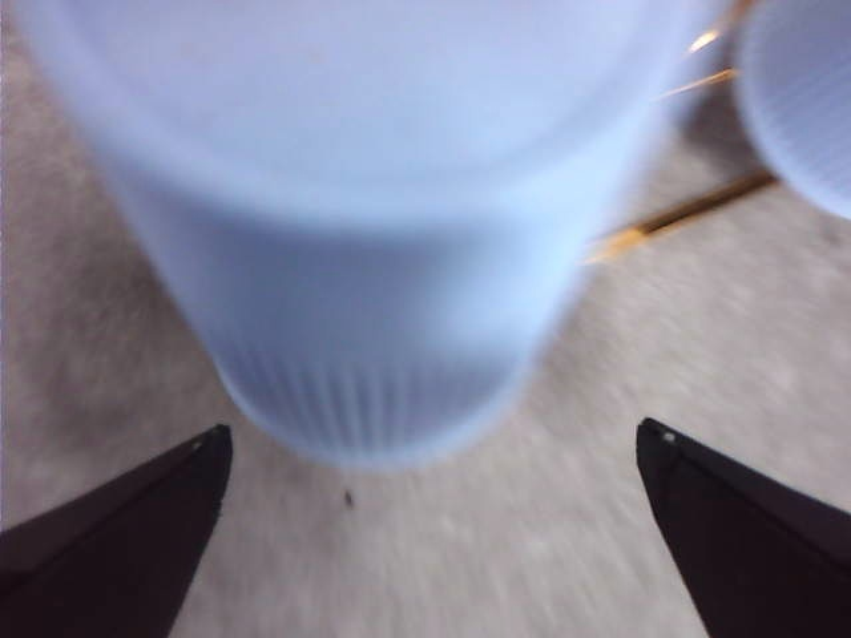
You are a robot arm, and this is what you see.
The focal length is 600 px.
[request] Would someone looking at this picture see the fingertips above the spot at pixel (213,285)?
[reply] no
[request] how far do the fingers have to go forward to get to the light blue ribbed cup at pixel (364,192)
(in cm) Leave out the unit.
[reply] 1.2
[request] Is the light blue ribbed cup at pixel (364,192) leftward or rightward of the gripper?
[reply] left
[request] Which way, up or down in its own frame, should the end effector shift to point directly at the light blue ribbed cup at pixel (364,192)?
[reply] up
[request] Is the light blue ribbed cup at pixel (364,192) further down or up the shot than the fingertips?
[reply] up
